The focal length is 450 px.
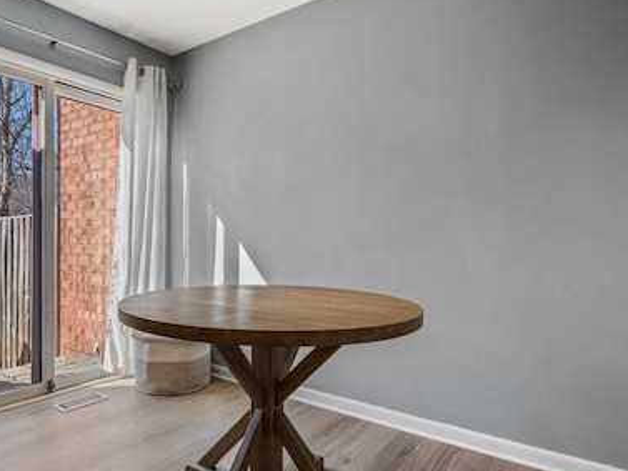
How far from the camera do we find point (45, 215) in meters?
2.63

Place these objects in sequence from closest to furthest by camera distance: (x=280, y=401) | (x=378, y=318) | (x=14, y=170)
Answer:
1. (x=378, y=318)
2. (x=280, y=401)
3. (x=14, y=170)

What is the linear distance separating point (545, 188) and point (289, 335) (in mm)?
1568

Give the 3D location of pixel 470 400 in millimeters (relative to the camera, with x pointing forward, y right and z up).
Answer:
(2283, 753, -819)

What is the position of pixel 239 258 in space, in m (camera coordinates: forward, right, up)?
(3.09, -0.55, -0.17)

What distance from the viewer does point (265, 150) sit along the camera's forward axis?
9.85 feet

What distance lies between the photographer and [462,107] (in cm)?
236

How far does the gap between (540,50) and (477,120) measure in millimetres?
372

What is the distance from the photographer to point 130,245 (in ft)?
10.0

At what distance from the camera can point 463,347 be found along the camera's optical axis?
7.57 ft

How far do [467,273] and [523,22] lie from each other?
119cm

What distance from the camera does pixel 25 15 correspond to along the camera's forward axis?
253cm

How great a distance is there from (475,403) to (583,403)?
0.44 m

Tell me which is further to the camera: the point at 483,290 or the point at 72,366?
the point at 72,366

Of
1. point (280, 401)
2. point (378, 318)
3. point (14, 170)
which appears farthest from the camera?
point (14, 170)

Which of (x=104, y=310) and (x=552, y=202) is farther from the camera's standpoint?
(x=104, y=310)

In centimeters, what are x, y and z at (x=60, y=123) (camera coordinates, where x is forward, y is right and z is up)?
(279, -169, 74)

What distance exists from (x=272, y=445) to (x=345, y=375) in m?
1.11

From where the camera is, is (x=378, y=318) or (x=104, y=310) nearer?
(x=378, y=318)

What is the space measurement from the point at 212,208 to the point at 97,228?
0.86 m

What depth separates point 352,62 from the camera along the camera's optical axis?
2692mm

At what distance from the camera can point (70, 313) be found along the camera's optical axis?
2981mm

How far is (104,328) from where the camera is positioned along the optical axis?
3.10 m
